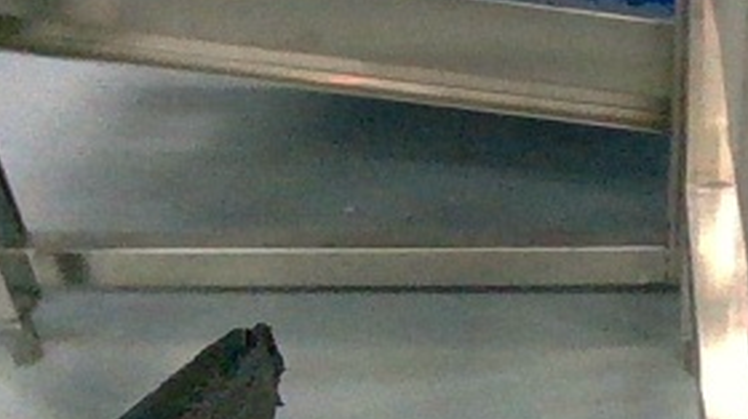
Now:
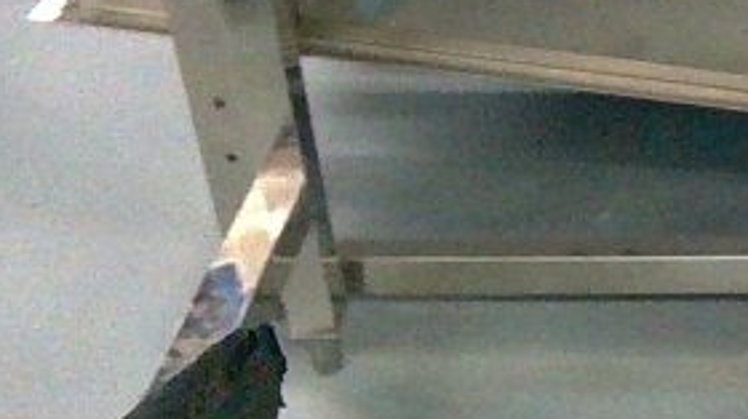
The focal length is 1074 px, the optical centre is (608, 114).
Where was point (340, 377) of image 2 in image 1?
[37, 368]
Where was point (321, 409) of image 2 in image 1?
[6, 399]
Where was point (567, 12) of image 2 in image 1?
[245, 6]
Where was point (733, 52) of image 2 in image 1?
[416, 46]
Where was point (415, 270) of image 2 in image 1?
[123, 262]
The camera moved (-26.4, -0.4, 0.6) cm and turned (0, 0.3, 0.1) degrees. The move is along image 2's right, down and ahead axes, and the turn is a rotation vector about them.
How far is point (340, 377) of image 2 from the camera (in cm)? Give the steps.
Same point in image 1: (37, 368)
Lens distortion: small
Corrected for the turn = (37, 368) rotated by (0, -0.3, -0.1) degrees = (30, 370)
Parallax in x = 30 − 340 = -310 px
Pixels from centre = 30 − 608 = -578 px
Depth = (focal length × move right − pixels from centre × move ahead) ÷ parallax = (1074 × (-26.4) − (-578) × 0.6) ÷ (-310) = (-28353.6 − (-346.8)) ÷ (-310) = -28006.8 ÷ (-310) = 90.3 cm
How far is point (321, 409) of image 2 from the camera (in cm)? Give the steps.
Same point in image 1: (6, 399)
Lens distortion: small
Corrected for the turn = (6, 399) rotated by (0, -0.3, -0.1) degrees = (-1, 401)
Parallax in x = -1 − 321 = -322 px
Pixels from centre = -1 − 608 = -609 px
Depth = (focal length × move right − pixels from centre × move ahead) ÷ parallax = (1074 × (-26.4) − (-609) × 0.6) ÷ (-322) = (-28353.6 − (-365.4)) ÷ (-322) = -27988.2 ÷ (-322) = 86.9 cm
